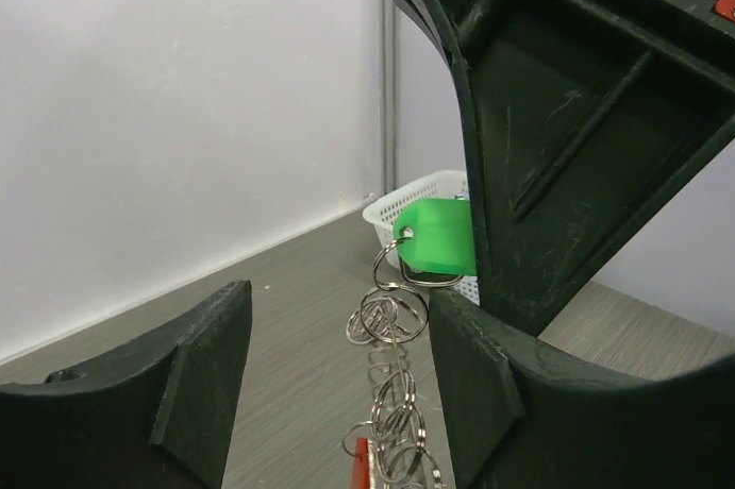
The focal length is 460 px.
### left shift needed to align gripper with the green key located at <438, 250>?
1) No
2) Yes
1

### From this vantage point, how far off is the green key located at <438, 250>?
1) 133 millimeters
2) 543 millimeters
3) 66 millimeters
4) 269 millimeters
1

